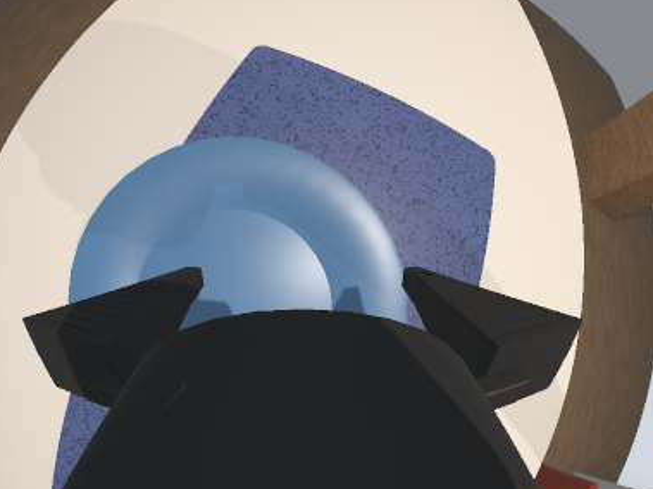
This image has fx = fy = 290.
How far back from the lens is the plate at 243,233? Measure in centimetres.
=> Estimated at 16.1 cm.
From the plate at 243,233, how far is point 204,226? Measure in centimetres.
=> I'd say 2.4 cm.
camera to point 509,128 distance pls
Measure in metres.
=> Somewhere near 0.239 m.
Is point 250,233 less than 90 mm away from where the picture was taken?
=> No.
